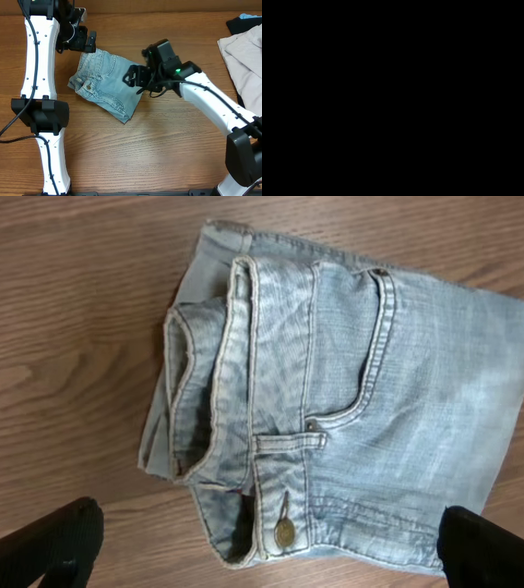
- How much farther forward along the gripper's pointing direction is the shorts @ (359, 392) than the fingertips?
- Around 0.160 metres
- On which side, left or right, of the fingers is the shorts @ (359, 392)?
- Right
